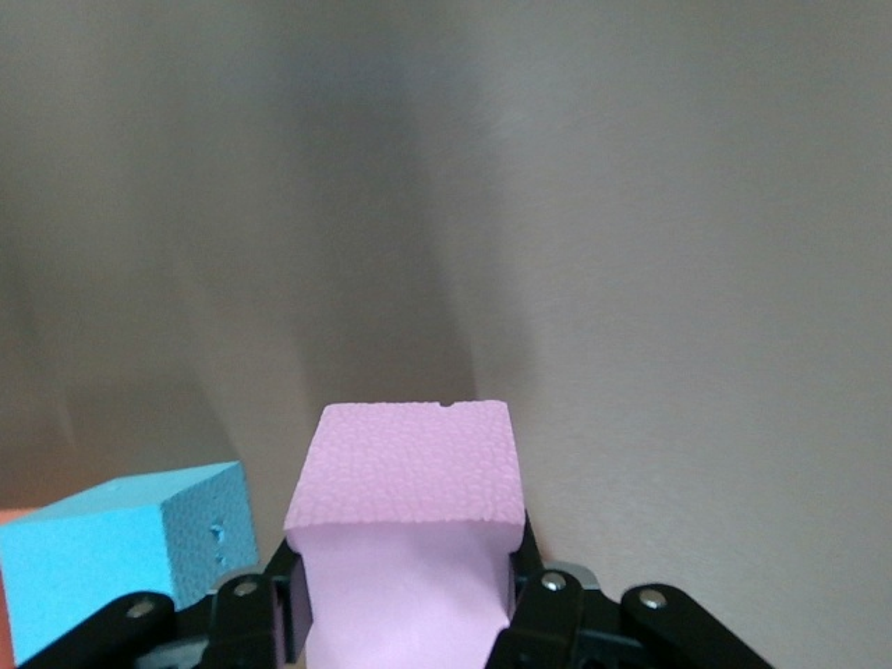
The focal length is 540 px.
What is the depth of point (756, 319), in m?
0.22
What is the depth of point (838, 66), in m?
0.21
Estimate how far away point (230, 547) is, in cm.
21.4
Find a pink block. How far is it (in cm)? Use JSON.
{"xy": [404, 523], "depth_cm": 12.5}
